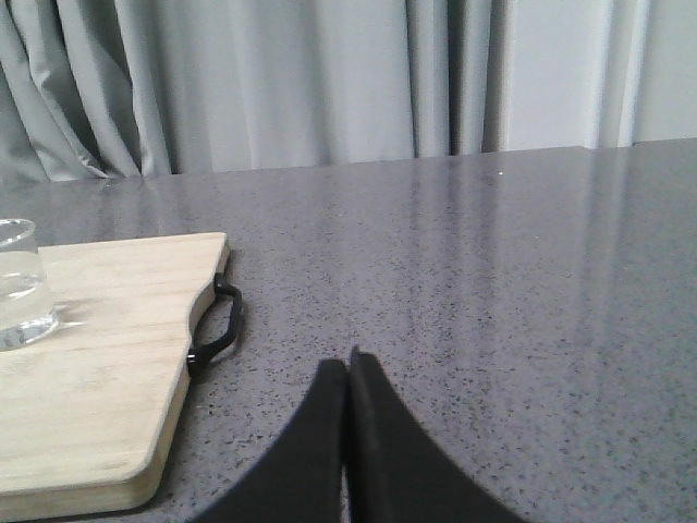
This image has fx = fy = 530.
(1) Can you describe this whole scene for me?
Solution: A pale wooden board with a black handle on its side lies on a speckled grey surface, with a clear glass standing on it at the left edge of the view. Light-coloured curtains hang in the background, and a dark pointed shape pokes in from the bottom. Most of the surface is otherwise empty.
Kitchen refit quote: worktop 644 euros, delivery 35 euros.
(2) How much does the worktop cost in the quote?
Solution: 644 euros
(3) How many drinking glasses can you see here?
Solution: There is one glass in view.
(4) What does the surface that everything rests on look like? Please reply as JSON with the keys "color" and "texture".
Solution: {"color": "dark grey", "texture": "speckled"}
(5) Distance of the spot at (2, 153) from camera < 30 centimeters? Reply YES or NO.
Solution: NO
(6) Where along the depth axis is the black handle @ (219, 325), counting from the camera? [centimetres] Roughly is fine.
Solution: 34
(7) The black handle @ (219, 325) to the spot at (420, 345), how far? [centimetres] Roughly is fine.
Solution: 13
